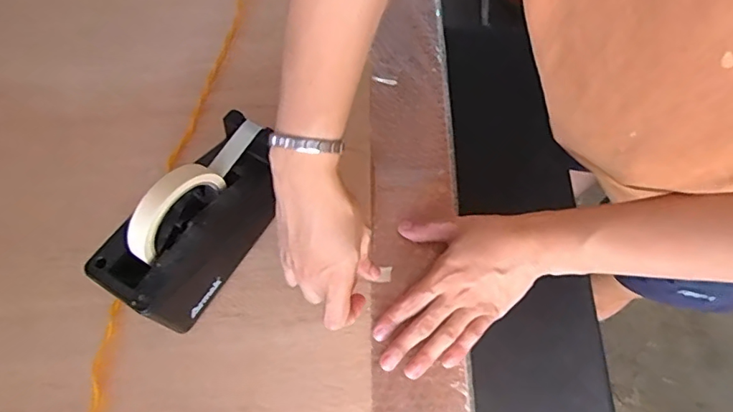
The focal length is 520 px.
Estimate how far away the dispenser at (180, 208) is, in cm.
48.0
